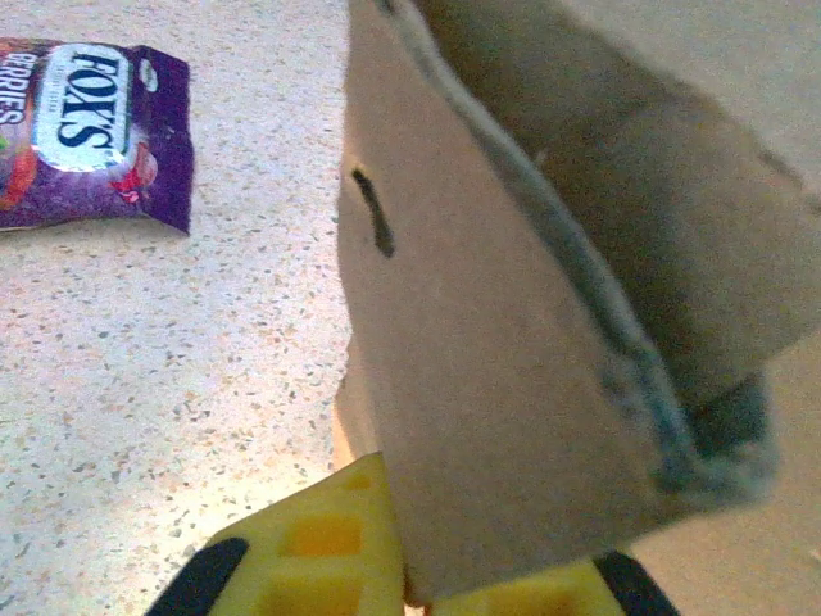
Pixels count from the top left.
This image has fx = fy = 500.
What does the arm have to do, in the gripper's frame, to bring its fingertips to the purple snack packet at (95, 137), in cm? No need to be exact. Leave out the unit. Count right and down and forward as positive. [-14, -4, +15]
